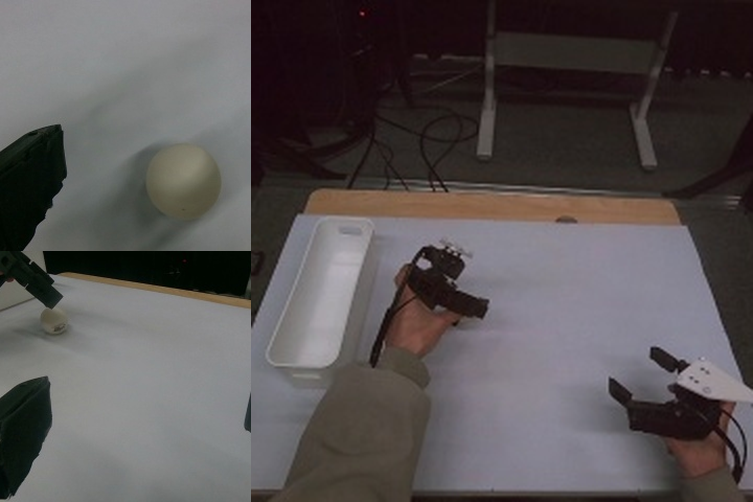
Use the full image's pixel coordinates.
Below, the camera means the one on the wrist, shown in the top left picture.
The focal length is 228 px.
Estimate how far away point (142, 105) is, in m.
0.156
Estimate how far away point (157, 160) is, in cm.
11.4
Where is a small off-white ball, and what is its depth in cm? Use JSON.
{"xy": [183, 181], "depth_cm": 10.6}
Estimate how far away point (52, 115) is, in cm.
15.1
